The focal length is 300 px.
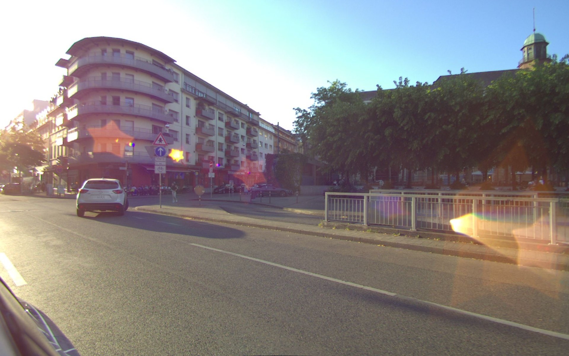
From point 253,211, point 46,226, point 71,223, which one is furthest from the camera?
point 253,211

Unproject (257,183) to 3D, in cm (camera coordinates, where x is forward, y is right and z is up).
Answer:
(7428, -559, -148)

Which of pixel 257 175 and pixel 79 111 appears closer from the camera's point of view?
pixel 79 111

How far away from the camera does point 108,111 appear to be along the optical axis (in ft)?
113

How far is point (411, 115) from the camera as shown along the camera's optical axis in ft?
59.3

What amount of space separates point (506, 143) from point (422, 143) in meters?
3.96

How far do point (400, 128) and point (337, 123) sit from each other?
3.85 meters

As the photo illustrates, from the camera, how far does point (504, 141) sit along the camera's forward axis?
1792 centimetres

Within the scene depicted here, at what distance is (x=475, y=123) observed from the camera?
633 inches

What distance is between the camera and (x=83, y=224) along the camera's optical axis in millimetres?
10734

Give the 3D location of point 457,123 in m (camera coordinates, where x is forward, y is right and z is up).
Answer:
(18.22, 10.94, 3.19)

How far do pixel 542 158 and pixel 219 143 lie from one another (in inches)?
1879

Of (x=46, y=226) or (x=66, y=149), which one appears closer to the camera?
(x=46, y=226)

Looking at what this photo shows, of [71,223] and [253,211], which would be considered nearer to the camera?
[71,223]

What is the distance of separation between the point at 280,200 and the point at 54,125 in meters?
45.7

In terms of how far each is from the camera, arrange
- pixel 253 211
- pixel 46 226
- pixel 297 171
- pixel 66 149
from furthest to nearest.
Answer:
pixel 66 149, pixel 297 171, pixel 253 211, pixel 46 226

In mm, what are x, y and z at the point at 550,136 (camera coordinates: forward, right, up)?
(14543, 13307, 1930)

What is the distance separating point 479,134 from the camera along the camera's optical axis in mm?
16372

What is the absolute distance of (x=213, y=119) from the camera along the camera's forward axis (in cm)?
5165

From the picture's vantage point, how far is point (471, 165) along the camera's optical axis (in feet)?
53.9

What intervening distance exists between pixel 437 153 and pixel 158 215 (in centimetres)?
1633

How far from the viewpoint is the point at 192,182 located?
47.9 metres

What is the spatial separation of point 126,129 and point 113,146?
2.49 meters
